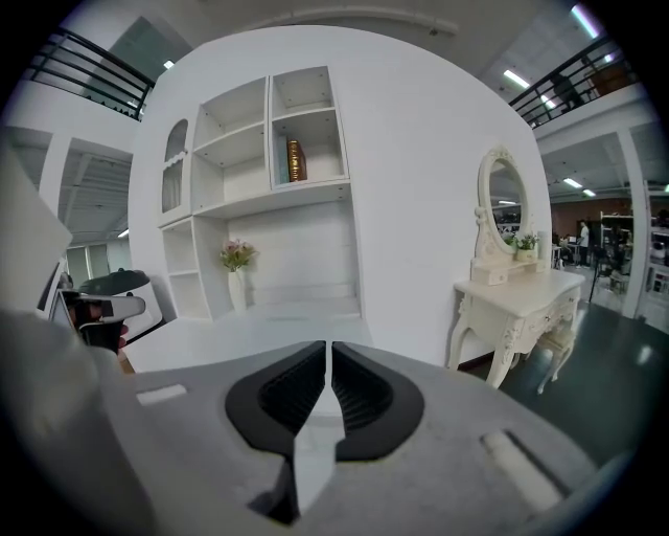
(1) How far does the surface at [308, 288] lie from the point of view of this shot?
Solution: 83.3 centimetres
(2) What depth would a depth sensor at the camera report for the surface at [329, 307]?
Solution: 71.6 centimetres
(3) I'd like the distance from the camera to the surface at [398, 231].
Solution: 76.7 centimetres
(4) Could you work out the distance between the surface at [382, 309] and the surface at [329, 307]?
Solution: 31.5 centimetres
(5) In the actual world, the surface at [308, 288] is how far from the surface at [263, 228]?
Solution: 40.1 centimetres
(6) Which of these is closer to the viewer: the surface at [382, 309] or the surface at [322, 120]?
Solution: The surface at [322, 120]
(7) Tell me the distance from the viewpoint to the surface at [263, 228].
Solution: 80.2 centimetres
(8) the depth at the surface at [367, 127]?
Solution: 68.0 centimetres
